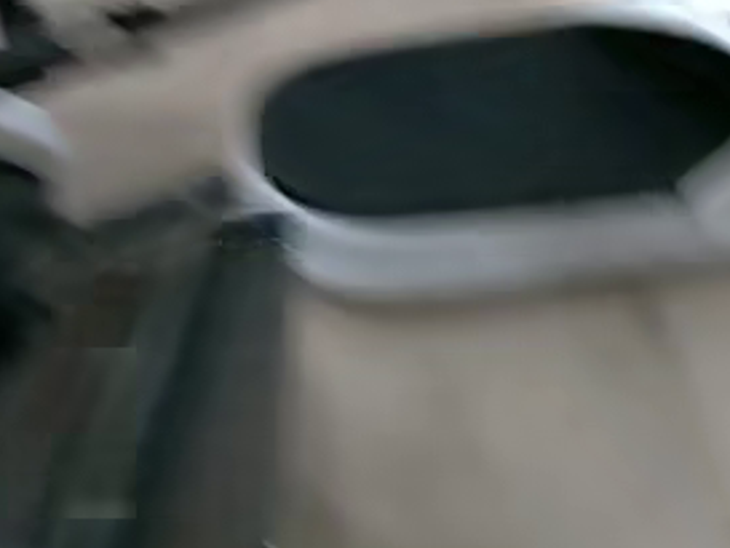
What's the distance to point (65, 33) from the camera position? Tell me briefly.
Around 23.3 centimetres.

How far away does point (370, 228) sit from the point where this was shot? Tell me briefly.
Roughly 25.8 centimetres.

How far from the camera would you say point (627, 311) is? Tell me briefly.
Estimated at 28.2 centimetres.

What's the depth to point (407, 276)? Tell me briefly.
27.1 centimetres.

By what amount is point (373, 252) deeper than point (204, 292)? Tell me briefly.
18.5 centimetres farther.

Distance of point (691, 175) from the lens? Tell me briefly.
The depth is 26.7 centimetres.

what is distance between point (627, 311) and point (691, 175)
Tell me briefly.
It's about 4.1 centimetres.

